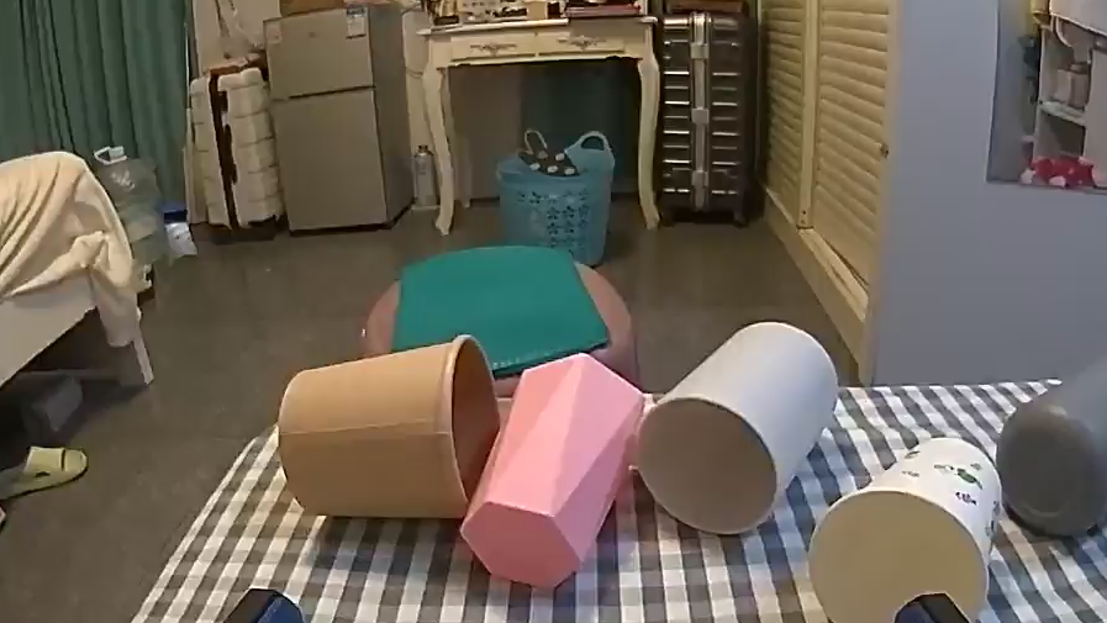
**Suppose the robot spins its wrist half a turn around the camera's viewing axis. Would the tan cup @ column 378, row 438 then appear right or left of the dark grey cup @ column 1094, row 438? Format: JSON**
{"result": "right"}

**After rotating the photo 90 degrees counterclockwise, is the tan cup @ column 378, row 438 lower or higher than the light grey cup @ column 736, row 426? Format: JSON**
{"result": "lower"}

**Would cropping away the right half of this picture keep the light grey cup @ column 736, row 426 in view? Format: JSON**
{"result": "no"}

